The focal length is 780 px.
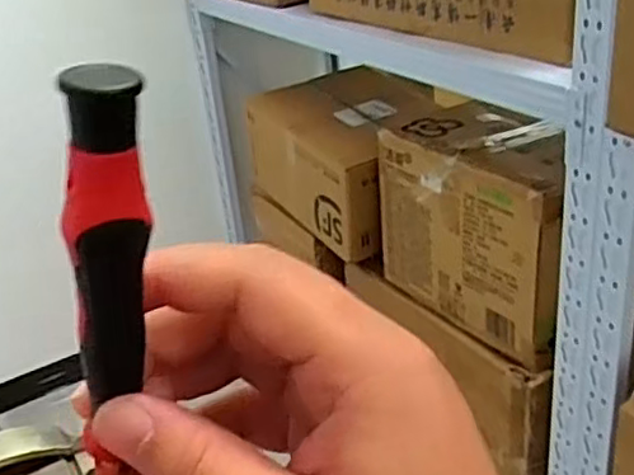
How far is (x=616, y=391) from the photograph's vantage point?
3.221 feet

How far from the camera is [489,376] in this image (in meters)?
1.213

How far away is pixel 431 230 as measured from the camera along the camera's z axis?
124.3 cm

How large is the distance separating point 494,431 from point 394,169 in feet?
1.482

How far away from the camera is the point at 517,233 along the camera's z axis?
1.083 m

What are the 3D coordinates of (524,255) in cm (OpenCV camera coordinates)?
(29.0, 2.6, 108.6)

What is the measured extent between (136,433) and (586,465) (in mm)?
1031

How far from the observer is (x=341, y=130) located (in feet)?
4.862

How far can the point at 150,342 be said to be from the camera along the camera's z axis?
0.200m

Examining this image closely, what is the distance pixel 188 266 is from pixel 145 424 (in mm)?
39

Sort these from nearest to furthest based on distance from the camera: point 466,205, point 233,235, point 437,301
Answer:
point 466,205, point 437,301, point 233,235

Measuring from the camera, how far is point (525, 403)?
1.161 m

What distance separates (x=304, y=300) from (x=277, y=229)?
151.9 centimetres

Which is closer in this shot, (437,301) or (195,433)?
(195,433)

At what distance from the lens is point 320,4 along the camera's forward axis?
1365 mm

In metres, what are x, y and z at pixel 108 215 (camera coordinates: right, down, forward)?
(-0.044, -0.005, 0.165)

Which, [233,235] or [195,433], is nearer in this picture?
[195,433]

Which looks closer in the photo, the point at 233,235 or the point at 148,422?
the point at 148,422

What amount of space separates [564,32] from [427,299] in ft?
1.758

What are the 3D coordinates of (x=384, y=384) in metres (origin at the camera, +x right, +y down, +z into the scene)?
(0.015, 0.033, 0.172)

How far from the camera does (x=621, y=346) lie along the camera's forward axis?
0.955 m

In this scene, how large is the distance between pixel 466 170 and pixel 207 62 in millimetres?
915

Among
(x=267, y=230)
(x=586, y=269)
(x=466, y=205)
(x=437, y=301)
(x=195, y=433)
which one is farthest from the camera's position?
(x=267, y=230)
